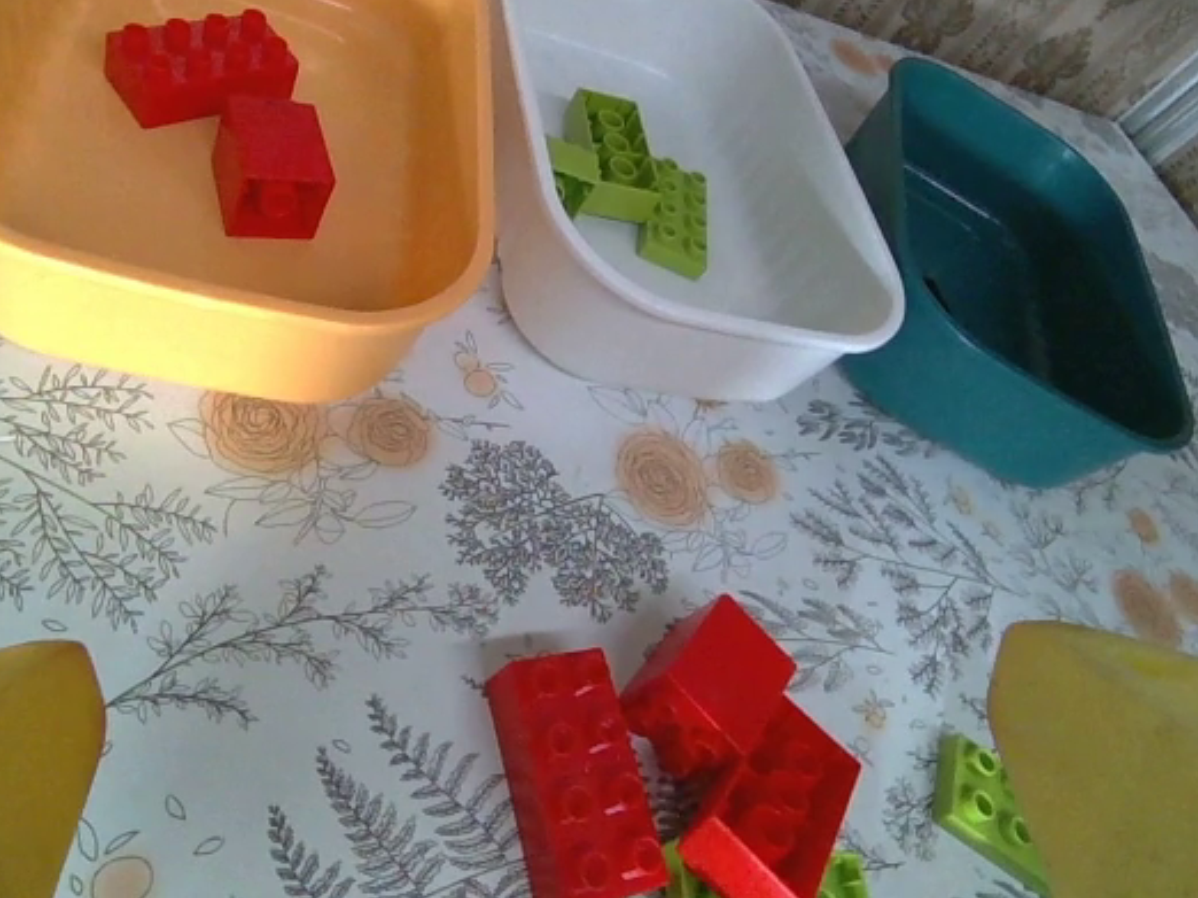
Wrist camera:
### which way should the teal tray located at <981, 244> move sideways to be horizontally centered in the image? choose one please.
A: left
B: right
A

### does moving the teal tray located at <981, 244> to the red lego located at <175, 72> mean bringing it closer to the camera or farther from the camera?
A: farther
B: closer
B

### Measured against the white tray located at <602, 10>, does the teal tray located at <981, 244> sit left or right in the frame?
A: left
B: right
B

### Is the red lego located at <175, 72> narrower than a width of 5 cm?
A: No
B: Yes
B

